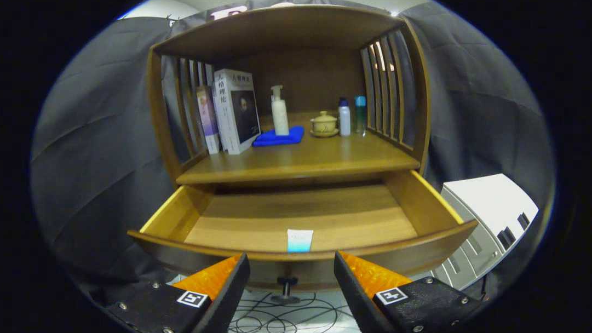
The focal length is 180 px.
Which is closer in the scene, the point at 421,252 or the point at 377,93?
the point at 421,252

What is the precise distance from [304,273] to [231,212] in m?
0.288

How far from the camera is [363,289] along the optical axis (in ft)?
0.233

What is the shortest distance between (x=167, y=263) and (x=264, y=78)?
0.670m

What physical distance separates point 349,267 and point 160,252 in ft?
0.799

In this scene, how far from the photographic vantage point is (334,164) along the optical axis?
33.2 cm

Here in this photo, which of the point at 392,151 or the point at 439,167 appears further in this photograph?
the point at 439,167

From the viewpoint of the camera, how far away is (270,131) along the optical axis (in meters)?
0.580

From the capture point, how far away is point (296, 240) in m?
0.296

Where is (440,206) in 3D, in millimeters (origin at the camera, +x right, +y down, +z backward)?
(225, 63, -202)

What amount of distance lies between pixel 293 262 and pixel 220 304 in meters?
0.096

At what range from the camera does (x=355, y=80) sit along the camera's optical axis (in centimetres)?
55.5

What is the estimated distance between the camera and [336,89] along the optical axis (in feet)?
1.898

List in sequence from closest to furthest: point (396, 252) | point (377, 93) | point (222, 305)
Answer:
point (222, 305) → point (396, 252) → point (377, 93)

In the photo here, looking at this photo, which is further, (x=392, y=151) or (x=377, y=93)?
(x=377, y=93)

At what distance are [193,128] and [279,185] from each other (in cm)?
30.7

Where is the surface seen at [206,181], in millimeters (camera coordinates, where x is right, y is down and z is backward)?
(-182, 32, -331)

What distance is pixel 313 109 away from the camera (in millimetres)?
616

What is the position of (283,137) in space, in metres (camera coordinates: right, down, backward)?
(-0.035, -0.095, -0.497)

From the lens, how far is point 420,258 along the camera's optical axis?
147mm

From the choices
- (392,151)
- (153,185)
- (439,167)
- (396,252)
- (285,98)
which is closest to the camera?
(396,252)

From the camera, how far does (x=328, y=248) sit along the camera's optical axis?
27.0cm

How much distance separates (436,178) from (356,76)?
35.36 inches
